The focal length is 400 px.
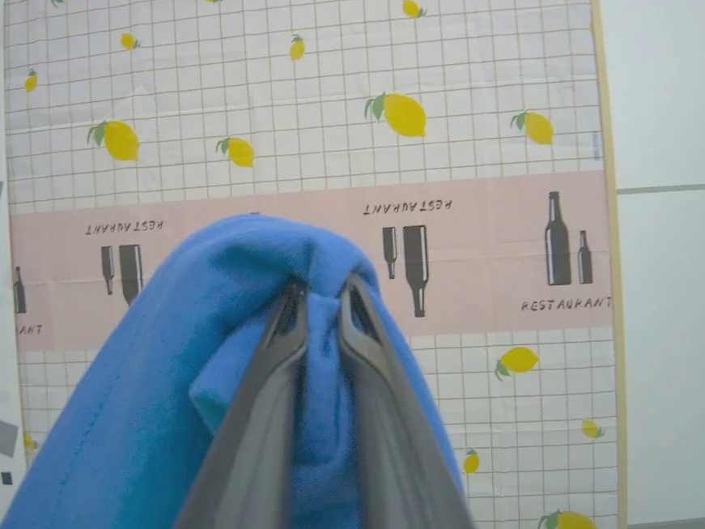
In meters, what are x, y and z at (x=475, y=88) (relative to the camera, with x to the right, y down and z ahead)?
(0.237, -0.343, 0.795)

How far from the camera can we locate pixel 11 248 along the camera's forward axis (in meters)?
0.779

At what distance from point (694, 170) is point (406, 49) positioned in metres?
0.690

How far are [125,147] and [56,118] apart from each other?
0.170 metres

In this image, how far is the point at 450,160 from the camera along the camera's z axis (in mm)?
800

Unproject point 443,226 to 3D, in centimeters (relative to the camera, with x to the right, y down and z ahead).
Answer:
(17.5, -7.6, 80.6)

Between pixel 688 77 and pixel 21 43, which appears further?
pixel 688 77

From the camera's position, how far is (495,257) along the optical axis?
81.1 centimetres

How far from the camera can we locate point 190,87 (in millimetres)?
776

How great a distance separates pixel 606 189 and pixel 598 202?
0.089 feet

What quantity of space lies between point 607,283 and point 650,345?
1.044ft

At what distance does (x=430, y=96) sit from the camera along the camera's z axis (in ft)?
2.601

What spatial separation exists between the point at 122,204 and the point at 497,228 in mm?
763

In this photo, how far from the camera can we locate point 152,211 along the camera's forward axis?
2.575 ft

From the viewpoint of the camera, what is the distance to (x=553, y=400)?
2.683ft

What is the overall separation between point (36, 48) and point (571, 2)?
3.615ft

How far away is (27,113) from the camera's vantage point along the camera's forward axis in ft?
2.515

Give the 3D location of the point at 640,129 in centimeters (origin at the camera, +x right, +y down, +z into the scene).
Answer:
(62.0, -29.3, 90.5)

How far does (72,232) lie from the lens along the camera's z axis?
2.565 ft

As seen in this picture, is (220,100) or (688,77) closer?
(220,100)

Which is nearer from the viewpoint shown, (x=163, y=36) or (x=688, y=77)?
(x=163, y=36)
